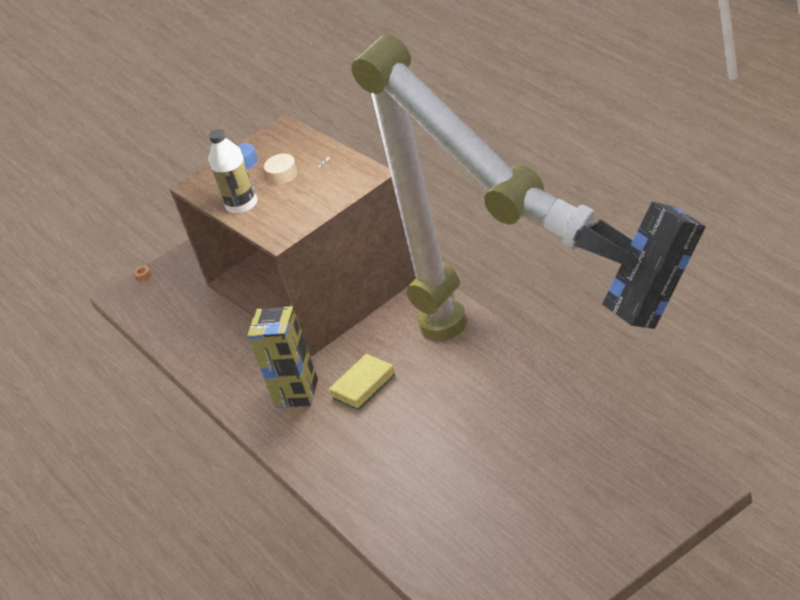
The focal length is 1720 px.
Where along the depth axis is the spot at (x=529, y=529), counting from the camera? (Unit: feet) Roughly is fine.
Around 9 feet
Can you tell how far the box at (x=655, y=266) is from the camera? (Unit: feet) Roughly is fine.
Around 9 feet
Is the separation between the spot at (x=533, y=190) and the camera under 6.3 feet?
No
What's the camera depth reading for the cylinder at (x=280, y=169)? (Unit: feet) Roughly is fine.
Around 11 feet
